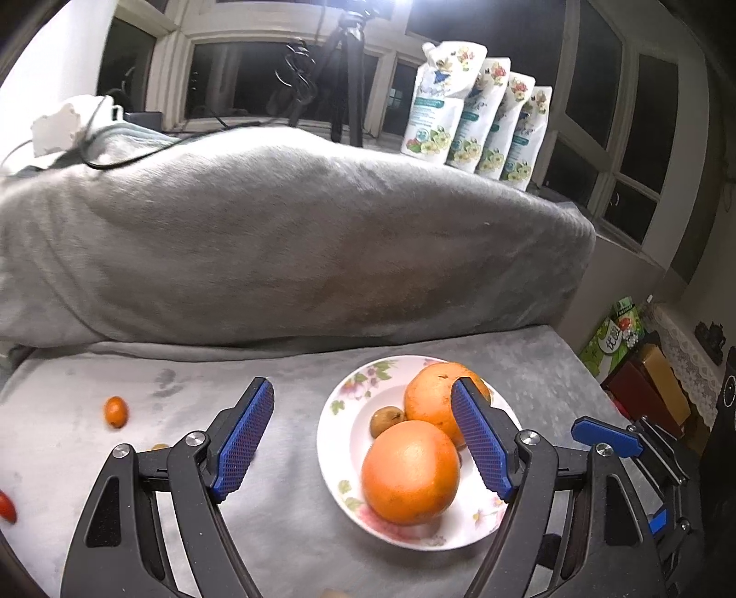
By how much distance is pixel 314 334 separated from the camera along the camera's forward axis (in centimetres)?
27.8

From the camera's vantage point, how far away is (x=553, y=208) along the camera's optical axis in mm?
292

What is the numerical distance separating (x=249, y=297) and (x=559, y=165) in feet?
5.354

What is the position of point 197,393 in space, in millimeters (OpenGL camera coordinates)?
(-150, -80, -216)

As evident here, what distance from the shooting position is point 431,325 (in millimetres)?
328

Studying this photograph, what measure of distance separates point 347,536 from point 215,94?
1110mm

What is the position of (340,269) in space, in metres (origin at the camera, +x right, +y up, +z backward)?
(-0.019, 0.030, -0.232)

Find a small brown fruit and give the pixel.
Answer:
(386,421)

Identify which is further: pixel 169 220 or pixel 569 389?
pixel 569 389

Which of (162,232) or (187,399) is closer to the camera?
(162,232)

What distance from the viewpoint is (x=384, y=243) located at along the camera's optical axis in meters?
0.232

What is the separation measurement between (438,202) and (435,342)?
0.175 metres

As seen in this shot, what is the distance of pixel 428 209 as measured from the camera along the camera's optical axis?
231 mm

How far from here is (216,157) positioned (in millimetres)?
162

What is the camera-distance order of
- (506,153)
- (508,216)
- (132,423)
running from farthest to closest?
(506,153)
(508,216)
(132,423)

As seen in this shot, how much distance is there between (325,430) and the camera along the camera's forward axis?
0.629 ft

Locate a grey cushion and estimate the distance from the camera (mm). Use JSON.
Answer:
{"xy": [276, 239], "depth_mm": 200}

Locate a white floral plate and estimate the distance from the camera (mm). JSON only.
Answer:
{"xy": [336, 441], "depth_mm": 191}

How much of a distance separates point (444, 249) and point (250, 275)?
177 millimetres

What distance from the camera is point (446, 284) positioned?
0.949 feet
